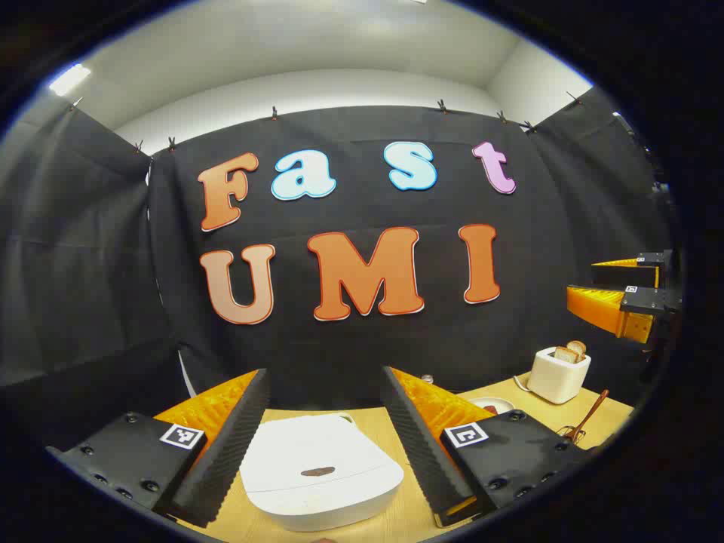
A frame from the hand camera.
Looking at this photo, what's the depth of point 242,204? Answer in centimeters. The camera is 77.4 centimeters from point 242,204.
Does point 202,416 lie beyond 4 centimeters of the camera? Yes
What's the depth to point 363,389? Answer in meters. Roughly 0.750 meters.
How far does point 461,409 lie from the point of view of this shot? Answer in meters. Roughly 0.086 meters.
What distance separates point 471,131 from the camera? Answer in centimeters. 81.6 centimeters.
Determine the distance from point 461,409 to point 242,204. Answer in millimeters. It comes to 908 millimeters.
